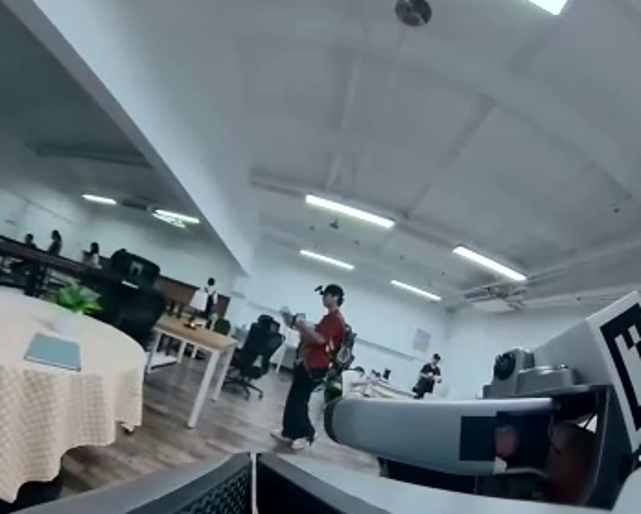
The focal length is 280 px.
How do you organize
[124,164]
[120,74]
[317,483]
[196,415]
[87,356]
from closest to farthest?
1. [317,483]
2. [87,356]
3. [120,74]
4. [196,415]
5. [124,164]

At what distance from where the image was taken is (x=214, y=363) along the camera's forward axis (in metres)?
1.976

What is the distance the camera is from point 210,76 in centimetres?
261.4

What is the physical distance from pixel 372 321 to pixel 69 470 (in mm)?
5666

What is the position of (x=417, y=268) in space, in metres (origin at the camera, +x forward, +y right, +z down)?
(6.350, 2.165, 0.207)

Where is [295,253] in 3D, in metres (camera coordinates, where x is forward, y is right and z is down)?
(6.046, -0.525, -0.086)

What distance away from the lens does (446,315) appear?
6.210 metres

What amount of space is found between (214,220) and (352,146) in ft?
7.131

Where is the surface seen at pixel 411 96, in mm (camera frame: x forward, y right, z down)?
(2890, 993, -1689)

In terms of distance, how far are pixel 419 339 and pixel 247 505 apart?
643.1cm

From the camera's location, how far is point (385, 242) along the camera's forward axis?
19.038 ft

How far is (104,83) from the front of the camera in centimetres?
136.3

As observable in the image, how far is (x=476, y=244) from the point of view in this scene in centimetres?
511.9

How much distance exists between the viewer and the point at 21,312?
0.685 meters

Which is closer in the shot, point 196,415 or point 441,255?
point 196,415

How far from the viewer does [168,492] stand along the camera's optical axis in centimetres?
5.2

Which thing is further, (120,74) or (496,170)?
(496,170)

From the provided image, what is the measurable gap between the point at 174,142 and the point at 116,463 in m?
2.663

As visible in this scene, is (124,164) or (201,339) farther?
(124,164)

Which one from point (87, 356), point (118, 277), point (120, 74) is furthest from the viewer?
point (120, 74)

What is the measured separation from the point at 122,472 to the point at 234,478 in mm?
1641

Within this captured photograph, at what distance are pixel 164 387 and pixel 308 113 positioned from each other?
366.4 centimetres

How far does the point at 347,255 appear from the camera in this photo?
20.272ft
